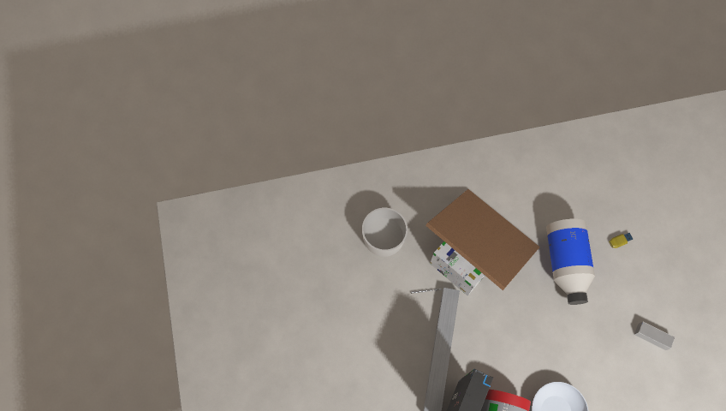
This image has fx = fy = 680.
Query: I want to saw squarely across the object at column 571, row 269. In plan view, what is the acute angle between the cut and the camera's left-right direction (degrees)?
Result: ~3 deg.
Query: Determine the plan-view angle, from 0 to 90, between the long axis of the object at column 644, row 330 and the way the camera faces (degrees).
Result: ~62 deg.
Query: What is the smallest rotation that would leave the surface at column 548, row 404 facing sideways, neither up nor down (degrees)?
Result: ~89 deg.
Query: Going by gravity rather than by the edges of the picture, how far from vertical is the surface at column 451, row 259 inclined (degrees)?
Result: ~90 deg.
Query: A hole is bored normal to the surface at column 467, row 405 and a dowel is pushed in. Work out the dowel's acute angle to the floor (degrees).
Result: ~90 deg.
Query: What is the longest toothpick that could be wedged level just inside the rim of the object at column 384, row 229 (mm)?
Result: ~68 mm.
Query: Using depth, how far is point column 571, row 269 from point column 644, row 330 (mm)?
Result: ~150 mm.
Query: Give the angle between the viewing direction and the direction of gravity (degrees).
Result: ~20 deg.
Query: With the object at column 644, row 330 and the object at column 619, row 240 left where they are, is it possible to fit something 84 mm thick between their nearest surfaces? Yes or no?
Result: Yes.
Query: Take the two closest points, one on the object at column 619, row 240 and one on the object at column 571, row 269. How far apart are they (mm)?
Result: ~48 mm.
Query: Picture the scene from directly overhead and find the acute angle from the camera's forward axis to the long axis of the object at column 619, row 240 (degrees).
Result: ~67 deg.
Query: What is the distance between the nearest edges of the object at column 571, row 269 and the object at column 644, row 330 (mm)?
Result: ~90 mm.
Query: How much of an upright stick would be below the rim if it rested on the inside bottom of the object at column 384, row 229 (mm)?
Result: ~38 mm.
